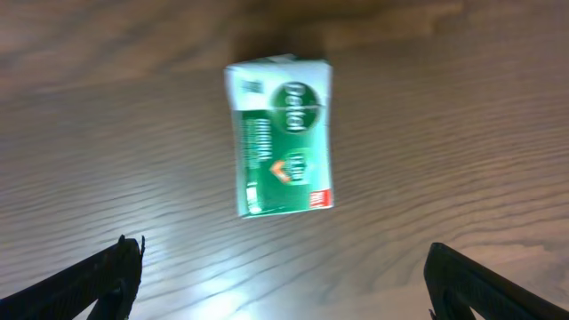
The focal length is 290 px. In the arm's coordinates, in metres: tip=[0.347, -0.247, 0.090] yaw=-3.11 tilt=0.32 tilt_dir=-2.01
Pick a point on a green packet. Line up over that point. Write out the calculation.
Green packet: pixel (277, 84)
Where the gripper would land: (263, 202)
Offset right in the image ≈ 0.007 m
Offset up in the image ≈ 0.065 m
Image right, in the arm's axes = (cos(yaw), sin(yaw)) = (cos(-3.11), sin(-3.11)) = (-1.000, -0.032)
Image up, in the arm's axes = (-sin(yaw), cos(yaw)) = (0.032, -1.000)
Move = offset right × image right + offset up × image up = 0.007 × (-1.000, -0.032) + 0.065 × (0.032, -1.000) = (-0.005, -0.065) m
Goal = tip + move = (0.347, -0.247) + (-0.005, -0.065) = (0.342, -0.312) m
Distance to move = √((-0.005)² + (-0.065)²) = 0.065 m
Lined up before the move (within 0.02 m)? 0.065 ≥ 0.02, so no
